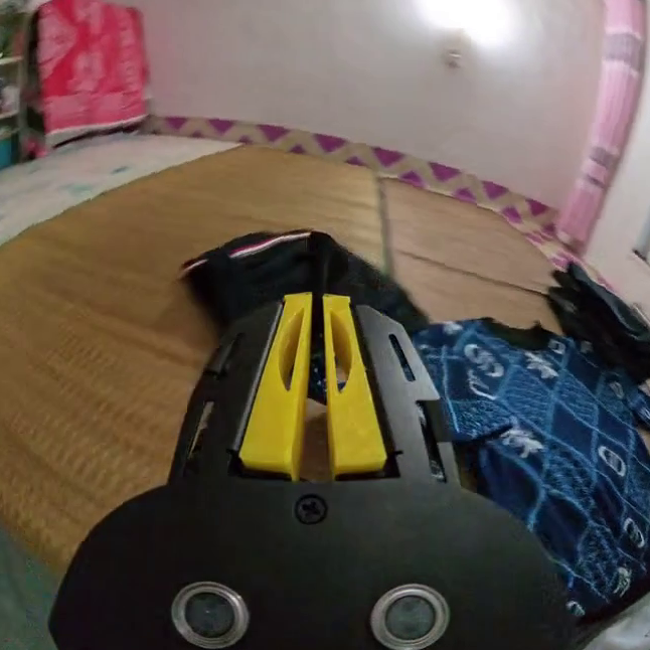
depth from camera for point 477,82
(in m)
1.21 m.
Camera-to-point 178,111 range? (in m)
1.49 m.
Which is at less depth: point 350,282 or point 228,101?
Point 350,282.
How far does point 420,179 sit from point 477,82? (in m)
0.80 m.
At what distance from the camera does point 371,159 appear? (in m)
1.68 m.
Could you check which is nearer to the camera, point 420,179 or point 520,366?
Point 520,366.
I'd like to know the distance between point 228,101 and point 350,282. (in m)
1.85 m.
